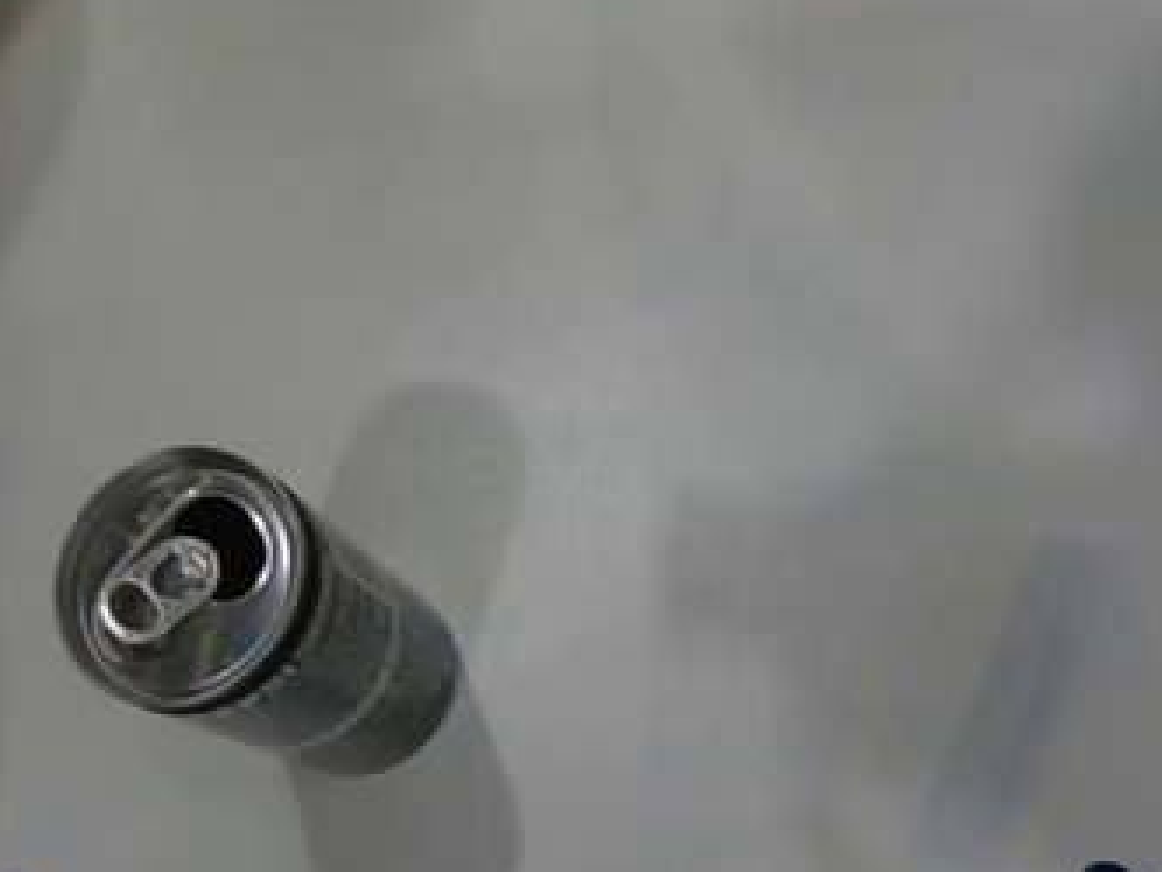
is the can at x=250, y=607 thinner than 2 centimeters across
no
